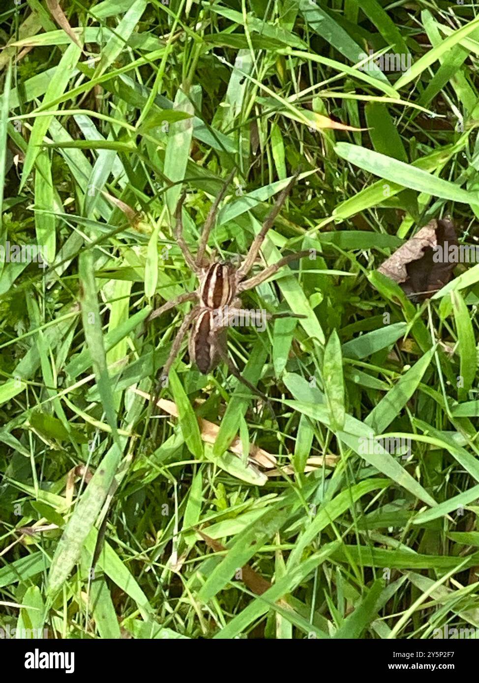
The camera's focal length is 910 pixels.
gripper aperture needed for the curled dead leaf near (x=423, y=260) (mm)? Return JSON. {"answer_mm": 11}
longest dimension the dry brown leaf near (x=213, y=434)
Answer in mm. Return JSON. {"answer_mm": 31}
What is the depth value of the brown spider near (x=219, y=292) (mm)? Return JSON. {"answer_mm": 160}
